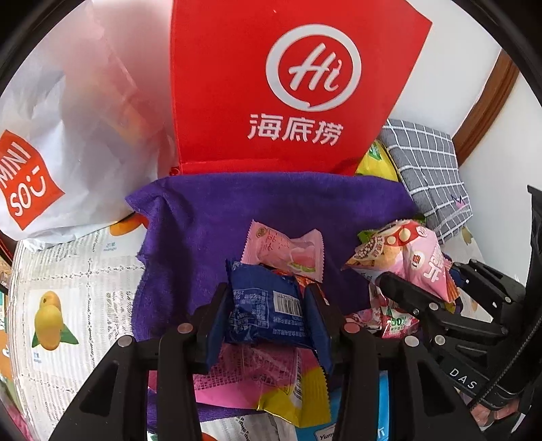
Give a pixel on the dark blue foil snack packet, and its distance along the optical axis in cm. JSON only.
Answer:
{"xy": [264, 307], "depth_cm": 9.9}

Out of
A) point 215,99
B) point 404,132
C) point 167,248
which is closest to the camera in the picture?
point 215,99

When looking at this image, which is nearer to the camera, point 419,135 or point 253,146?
point 253,146

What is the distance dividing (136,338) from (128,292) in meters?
0.062

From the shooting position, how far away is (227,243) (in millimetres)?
200

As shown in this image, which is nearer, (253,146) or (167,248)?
(167,248)

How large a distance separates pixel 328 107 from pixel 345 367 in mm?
197

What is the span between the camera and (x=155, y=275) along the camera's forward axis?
0.135 metres

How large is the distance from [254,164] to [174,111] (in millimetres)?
99

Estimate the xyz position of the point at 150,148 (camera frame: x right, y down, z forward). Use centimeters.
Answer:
(-11.6, -8.7, 17.3)

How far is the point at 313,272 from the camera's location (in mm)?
171

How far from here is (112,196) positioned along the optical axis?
15.3 centimetres

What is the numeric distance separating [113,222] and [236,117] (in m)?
0.167

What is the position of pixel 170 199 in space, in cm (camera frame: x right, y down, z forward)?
(-9.0, -3.4, 18.1)

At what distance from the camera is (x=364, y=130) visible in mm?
194

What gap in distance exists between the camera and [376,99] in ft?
0.517

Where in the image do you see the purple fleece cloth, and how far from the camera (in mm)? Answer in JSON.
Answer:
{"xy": [271, 200], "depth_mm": 231}

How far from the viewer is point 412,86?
23.8cm

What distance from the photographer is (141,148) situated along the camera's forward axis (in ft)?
0.519
